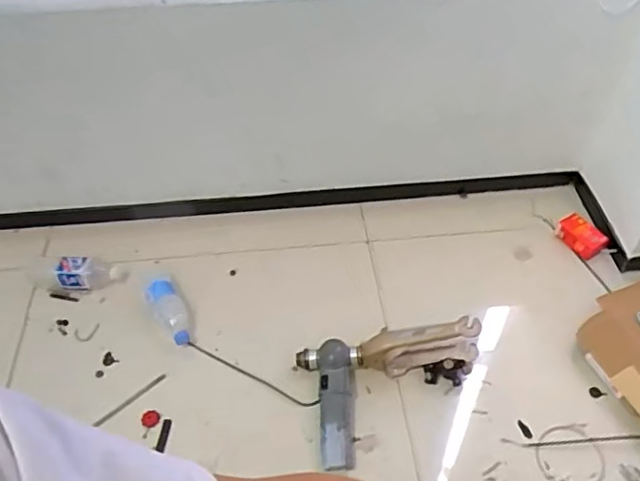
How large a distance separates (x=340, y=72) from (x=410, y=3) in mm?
218

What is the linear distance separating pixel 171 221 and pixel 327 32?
1.948 feet

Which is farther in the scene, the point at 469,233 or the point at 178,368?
the point at 469,233

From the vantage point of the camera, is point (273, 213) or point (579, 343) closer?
point (579, 343)

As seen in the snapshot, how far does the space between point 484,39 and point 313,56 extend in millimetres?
383

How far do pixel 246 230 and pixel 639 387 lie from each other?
2.997 feet

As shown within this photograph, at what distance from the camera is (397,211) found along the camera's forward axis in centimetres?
153.6

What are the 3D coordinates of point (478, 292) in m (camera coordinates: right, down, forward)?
(0.384, 0.126, 1.475)

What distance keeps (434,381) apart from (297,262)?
1.410 feet

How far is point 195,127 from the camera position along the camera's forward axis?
4.556 ft

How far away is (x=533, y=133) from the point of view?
5.430 feet

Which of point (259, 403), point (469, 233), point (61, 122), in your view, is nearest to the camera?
point (259, 403)

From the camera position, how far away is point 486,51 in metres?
1.38

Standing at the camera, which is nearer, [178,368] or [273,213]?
[178,368]

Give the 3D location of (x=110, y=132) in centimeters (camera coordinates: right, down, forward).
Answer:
(-47.9, -24.7, 139.0)

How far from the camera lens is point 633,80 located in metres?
1.55

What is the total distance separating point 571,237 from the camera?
4.756 feet

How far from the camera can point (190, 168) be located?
4.812 feet

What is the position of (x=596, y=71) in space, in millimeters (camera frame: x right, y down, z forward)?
(690, -420, 1515)

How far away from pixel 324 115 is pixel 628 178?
3.339ft

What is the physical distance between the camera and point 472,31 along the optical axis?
130.5cm

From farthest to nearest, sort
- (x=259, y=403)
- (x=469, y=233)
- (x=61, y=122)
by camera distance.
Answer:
(x=469, y=233), (x=61, y=122), (x=259, y=403)

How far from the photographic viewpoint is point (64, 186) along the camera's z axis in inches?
58.11
